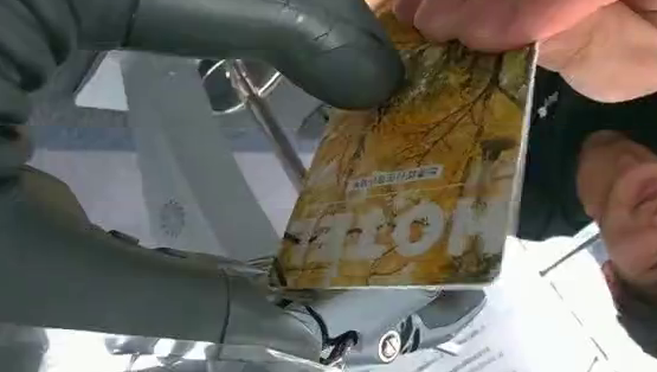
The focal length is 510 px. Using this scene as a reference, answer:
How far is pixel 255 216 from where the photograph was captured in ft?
4.253

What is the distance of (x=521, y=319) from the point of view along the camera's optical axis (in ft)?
14.441

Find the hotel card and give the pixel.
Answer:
(410, 177)

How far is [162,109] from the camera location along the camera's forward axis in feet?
4.265

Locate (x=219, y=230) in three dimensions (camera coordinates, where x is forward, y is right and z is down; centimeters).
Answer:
(119.4, -24.3, 9.9)

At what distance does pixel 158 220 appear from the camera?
1297 millimetres

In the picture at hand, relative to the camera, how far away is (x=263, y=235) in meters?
1.273

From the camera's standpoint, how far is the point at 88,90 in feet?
4.666

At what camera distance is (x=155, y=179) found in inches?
50.74

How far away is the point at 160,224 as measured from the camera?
4.246 feet
